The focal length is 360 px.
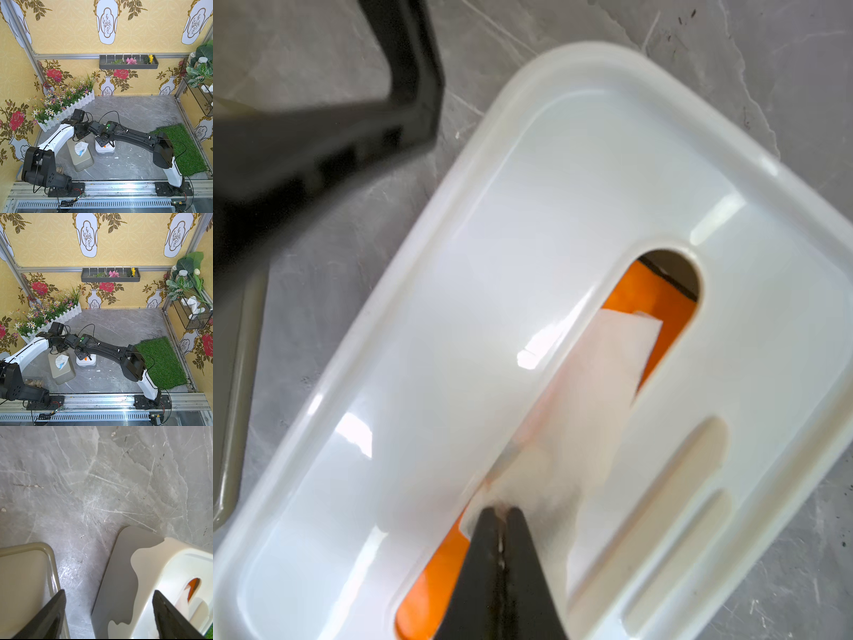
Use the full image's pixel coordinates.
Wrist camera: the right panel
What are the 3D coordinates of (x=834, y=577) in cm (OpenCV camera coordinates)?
(20.1, 16.2, 26.6)

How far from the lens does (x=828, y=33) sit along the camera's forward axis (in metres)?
0.23

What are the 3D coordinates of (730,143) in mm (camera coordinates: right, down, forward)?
(51, -44, 102)

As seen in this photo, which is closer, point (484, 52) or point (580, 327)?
point (580, 327)

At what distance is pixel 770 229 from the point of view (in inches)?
4.49

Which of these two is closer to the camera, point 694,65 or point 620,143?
point 620,143

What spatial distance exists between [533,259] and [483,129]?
0.113 ft

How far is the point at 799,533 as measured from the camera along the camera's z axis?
0.25 m

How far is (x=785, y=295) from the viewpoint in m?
0.12

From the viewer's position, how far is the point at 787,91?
0.726ft

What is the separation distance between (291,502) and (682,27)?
268 millimetres

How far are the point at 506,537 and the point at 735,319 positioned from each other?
91 mm

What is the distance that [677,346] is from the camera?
0.387 feet

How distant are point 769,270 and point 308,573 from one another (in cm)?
16.6

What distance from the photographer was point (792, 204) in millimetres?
109

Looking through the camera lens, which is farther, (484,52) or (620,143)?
(484,52)

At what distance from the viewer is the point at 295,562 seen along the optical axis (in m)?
0.10
